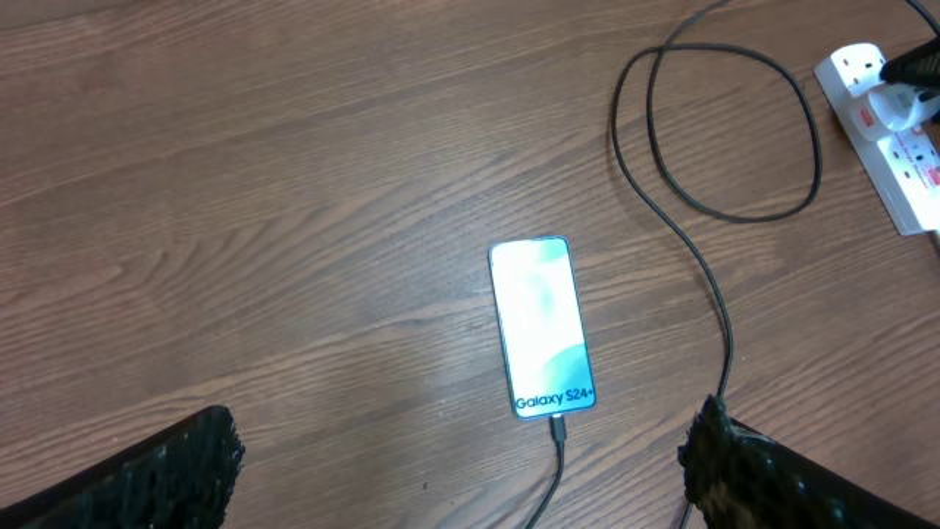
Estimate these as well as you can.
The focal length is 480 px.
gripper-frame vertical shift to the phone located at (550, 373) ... down: 20.3 cm
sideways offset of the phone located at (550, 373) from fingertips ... right: 7.0 cm
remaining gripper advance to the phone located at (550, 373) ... 27.0 cm
